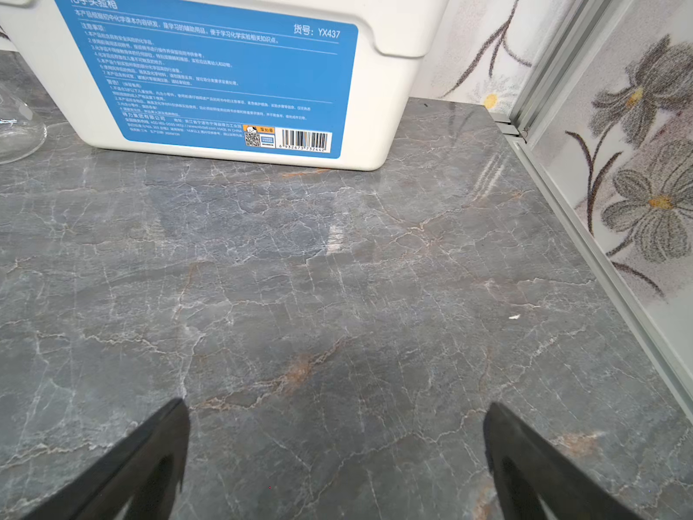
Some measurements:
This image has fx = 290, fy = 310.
Q1. Would you say the spot at (675,376) or the spot at (563,417) is farther from the camera?
A1. the spot at (675,376)

Q2. If I'm looking through this camera, how far away is the spot at (672,333)?
A2. 11.0 inches

Q3. In terms of depth, which comes first from the camera: the spot at (568,396) or the spot at (596,26)?
A3. the spot at (568,396)

Q4. closest to cam between the spot at (201,174) and the spot at (554,367)?
A4. the spot at (554,367)

